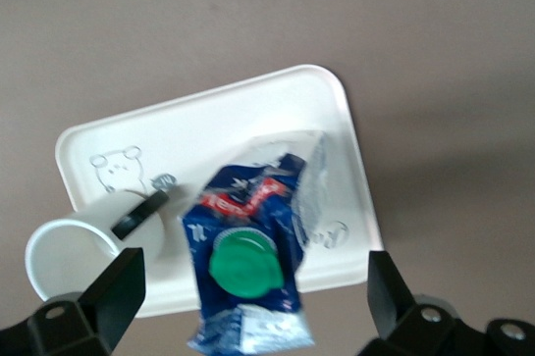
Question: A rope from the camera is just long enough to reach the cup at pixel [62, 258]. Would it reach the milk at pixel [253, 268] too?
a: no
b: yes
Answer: b

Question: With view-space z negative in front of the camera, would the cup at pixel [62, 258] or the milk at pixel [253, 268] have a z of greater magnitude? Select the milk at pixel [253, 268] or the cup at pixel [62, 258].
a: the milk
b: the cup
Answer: b

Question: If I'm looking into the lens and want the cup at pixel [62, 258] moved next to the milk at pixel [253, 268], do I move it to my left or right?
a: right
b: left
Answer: b

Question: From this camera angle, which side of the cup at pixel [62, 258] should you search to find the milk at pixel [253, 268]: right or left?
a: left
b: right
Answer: b

